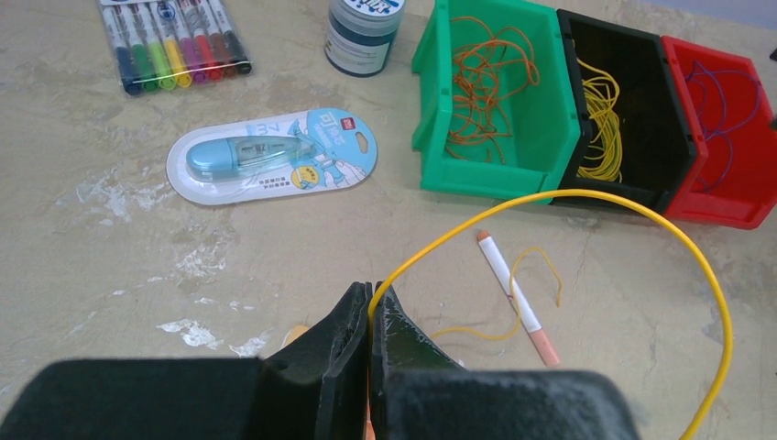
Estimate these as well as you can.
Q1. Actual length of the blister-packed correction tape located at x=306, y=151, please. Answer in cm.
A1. Best guess, 16.9 cm.

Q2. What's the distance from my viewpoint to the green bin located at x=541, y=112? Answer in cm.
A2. 35.5 cm or so.

